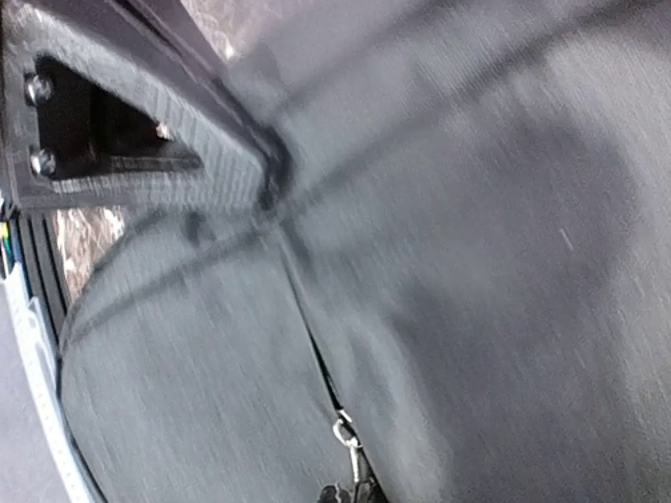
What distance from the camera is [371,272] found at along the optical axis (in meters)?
0.091

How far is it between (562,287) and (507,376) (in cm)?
1.8

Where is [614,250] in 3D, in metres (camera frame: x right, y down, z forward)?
(0.047, -0.001, 0.068)

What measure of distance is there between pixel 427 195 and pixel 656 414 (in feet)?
0.191

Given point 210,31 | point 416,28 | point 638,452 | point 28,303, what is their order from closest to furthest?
1. point 638,452
2. point 416,28
3. point 210,31
4. point 28,303

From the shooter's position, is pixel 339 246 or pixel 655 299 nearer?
pixel 655 299

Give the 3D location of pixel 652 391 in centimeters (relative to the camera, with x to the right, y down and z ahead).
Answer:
(5.4, 2.3, 6.2)

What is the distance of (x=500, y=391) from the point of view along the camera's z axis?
0.075 meters

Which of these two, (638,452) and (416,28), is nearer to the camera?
(638,452)

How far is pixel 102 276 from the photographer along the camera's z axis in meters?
0.137

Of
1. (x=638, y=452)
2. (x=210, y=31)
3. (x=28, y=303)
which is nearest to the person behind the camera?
(x=638, y=452)

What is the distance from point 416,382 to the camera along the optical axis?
0.273 feet

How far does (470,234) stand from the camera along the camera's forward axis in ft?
0.265

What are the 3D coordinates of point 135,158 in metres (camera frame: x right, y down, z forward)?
(-0.054, -0.025, 0.114)

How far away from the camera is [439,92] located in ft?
0.270

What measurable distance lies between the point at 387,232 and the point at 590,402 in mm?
50

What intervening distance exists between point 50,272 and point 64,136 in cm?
27.3

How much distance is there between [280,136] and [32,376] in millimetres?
387

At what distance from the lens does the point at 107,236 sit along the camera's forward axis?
0.922 ft

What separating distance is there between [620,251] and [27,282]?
1.425 feet

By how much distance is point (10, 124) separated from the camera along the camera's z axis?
9.5cm

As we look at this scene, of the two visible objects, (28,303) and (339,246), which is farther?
(28,303)

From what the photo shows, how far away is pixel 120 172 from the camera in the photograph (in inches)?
4.15
